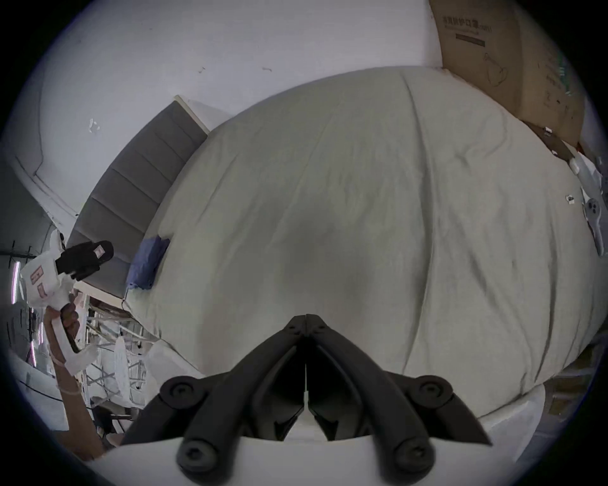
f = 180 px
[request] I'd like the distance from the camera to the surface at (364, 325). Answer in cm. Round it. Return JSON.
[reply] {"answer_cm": 18}
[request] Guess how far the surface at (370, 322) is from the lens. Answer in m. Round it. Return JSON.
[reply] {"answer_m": 0.18}
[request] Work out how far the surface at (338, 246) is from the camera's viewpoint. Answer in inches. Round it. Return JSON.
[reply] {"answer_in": 9}
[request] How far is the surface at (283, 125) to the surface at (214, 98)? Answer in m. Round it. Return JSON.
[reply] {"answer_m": 0.83}
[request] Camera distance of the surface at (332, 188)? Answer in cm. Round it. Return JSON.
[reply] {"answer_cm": 29}
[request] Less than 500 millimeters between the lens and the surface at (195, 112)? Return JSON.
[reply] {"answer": false}
